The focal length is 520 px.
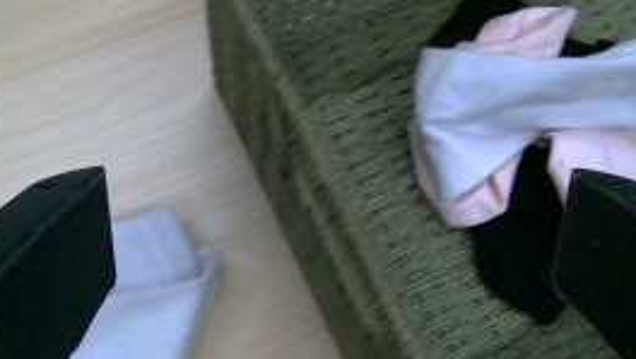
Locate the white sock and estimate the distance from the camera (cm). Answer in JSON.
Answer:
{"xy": [562, 95], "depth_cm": 26.9}

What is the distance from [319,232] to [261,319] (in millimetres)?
81

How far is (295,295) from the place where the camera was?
287mm

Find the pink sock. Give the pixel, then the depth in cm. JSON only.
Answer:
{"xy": [608, 155], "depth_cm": 28.8}

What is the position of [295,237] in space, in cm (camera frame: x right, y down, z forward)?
(-1.2, 3.0, 27.1)

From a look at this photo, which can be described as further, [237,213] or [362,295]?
[237,213]

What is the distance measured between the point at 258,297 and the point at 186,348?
0.048m

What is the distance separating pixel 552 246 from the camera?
0.295 m

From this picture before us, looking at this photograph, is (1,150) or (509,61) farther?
(1,150)

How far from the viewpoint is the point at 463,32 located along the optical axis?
33.4 cm

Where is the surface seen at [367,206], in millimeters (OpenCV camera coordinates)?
(28, 15, 302)

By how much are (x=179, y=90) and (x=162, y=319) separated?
0.136 metres

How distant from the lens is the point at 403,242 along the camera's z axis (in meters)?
0.299

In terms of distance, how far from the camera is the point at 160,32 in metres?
0.319

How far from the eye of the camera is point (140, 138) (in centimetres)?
29.9

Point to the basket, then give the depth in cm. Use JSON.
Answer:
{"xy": [321, 203], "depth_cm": 19.8}

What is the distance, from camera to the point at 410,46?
13.21 inches

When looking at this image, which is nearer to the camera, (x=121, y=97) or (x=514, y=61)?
(x=514, y=61)

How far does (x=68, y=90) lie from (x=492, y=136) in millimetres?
242

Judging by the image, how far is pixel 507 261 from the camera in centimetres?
29.5
